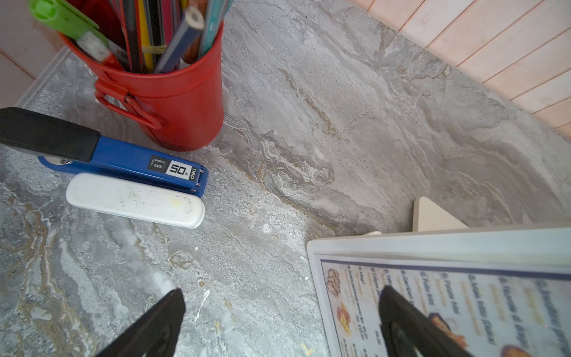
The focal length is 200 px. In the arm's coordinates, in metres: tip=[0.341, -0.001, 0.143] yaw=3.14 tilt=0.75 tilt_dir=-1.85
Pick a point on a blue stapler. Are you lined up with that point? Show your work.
Blue stapler: at (74, 150)
Going straight down, the gripper lands at: (251, 262)
Gap right in the picture ≈ -0.146 m
Gap up in the picture ≈ 0.087 m
Picture right, in the arm's axes = (cos(yaw), sin(yaw)) = (cos(3.14), sin(3.14)) = (-1.000, 0.002)
Picture up, in the arm's axes = (-sin(yaw), cos(yaw)) = (-0.002, -1.000)
Move = gap right × picture right + gap up × picture up = -0.146 × (-1.000, 0.002) + 0.087 × (-0.002, -1.000) = (0.146, -0.087) m
Target = tip + move = (0.341, -0.001) + (0.146, -0.087) = (0.487, -0.088) m
Distance to move = √(0.146² + (-0.087)²) = 0.170 m
Lined up (within 0.02 m)? 0.170 ≥ 0.02, so no
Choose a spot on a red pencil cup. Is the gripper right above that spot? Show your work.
Red pencil cup: at (173, 103)
Going straight down, the gripper lands at: (251, 262)
Gap right in the picture ≈ -0.070 m
Gap up in the picture ≈ 0.114 m
Picture right, in the arm's axes = (cos(yaw), sin(yaw)) = (cos(3.14), sin(3.14)) = (-1.000, 0.002)
Picture up, in the arm's axes = (-sin(yaw), cos(yaw)) = (-0.002, -1.000)
Move = gap right × picture right + gap up × picture up = -0.070 × (-1.000, 0.002) + 0.114 × (-0.002, -1.000) = (0.070, -0.114) m
Target = tip + move = (0.341, -0.001) + (0.070, -0.114) = (0.411, -0.115) m
Distance to move = √(0.070² + (-0.114)²) = 0.134 m
Lined up (within 0.02 m)? 0.134 ≥ 0.02, so no
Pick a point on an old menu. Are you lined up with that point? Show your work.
Old menu: at (502, 310)
Going straight down, the gripper lands at: (251, 262)
Gap right in the picture ≈ 0.105 m
Gap up in the picture ≈ -0.007 m
Picture right, in the arm's axes = (cos(yaw), sin(yaw)) = (cos(3.14), sin(3.14)) = (-1.000, 0.002)
Picture up, in the arm's axes = (-sin(yaw), cos(yaw)) = (-0.002, -1.000)
Move = gap right × picture right + gap up × picture up = 0.105 × (-1.000, 0.002) + (-0.007) × (-0.002, -1.000) = (-0.105, 0.007) m
Target = tip + move = (0.341, -0.001) + (-0.105, 0.007) = (0.236, 0.006) m
Distance to move = √((-0.105)² + 0.007²) = 0.105 m
Lined up (within 0.02 m)? 0.105 ≥ 0.02, so no
